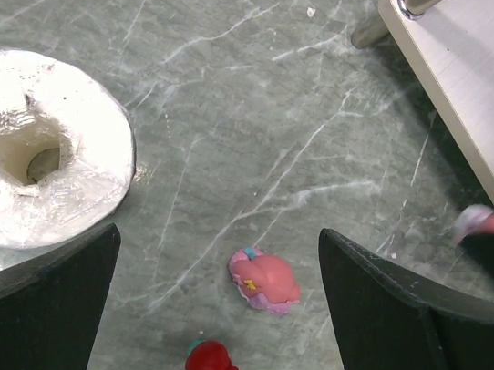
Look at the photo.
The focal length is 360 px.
> Compute the real length of the pink toy at (263, 277). Use centimetres.
6.3
> Judging by the image, how wide do you think the pink toy at (263, 277) is, in centimetres?
4.1
> Please report the distance between the lens and the pink toy at (263, 277). Use centimetres.
25.8
